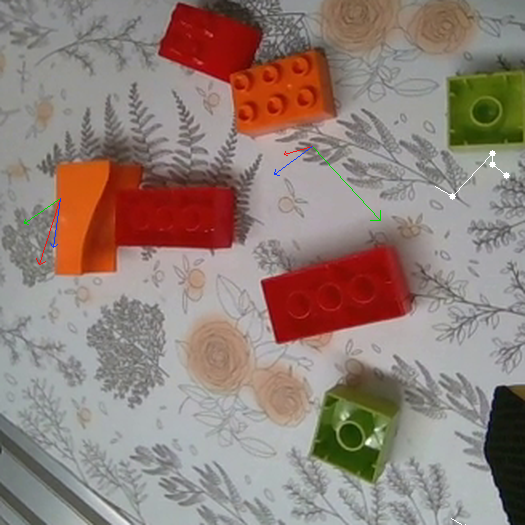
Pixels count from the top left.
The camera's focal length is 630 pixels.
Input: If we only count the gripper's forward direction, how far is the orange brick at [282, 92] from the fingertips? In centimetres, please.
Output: 23.0
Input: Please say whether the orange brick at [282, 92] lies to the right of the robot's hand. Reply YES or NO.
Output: YES
